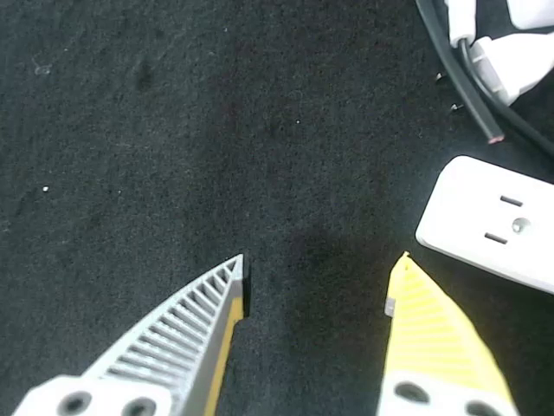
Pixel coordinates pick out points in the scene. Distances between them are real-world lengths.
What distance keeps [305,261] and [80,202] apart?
92 mm

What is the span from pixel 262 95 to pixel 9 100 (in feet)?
0.367

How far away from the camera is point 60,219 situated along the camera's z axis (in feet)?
0.516

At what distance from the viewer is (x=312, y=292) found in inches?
5.37

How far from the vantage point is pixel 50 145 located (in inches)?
6.38

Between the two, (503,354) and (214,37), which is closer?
(503,354)

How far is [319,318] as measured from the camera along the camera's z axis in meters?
0.135

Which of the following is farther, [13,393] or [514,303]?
[13,393]

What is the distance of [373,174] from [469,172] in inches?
1.23

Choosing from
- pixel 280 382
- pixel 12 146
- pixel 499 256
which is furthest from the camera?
pixel 12 146

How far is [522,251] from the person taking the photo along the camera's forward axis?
0.110 meters

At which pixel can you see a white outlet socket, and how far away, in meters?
(493, 225), 0.113 meters

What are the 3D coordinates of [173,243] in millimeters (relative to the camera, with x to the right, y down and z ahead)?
(-39, 13, 147)

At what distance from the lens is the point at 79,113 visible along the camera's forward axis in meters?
0.162

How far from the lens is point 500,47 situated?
4.89 inches

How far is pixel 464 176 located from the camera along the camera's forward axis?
4.62 inches

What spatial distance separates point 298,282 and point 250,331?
0.024 metres

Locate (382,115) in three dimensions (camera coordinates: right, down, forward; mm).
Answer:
(37, -33, 139)
